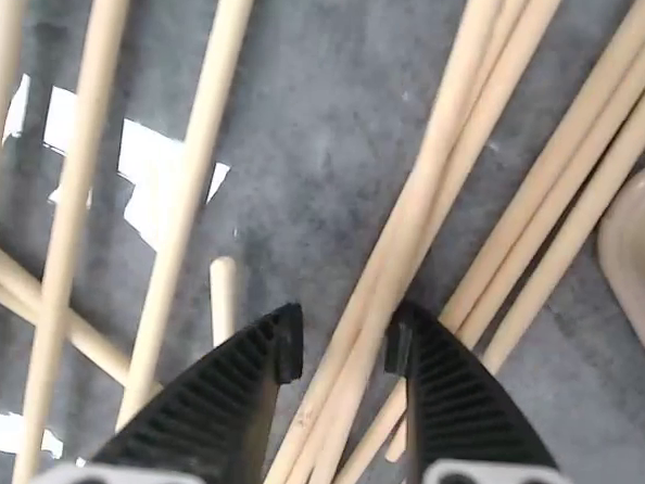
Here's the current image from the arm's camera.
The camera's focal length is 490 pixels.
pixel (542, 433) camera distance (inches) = 5.3
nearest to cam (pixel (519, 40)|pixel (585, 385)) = pixel (519, 40)
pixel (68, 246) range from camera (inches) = 4.5
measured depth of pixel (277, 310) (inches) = 4.6
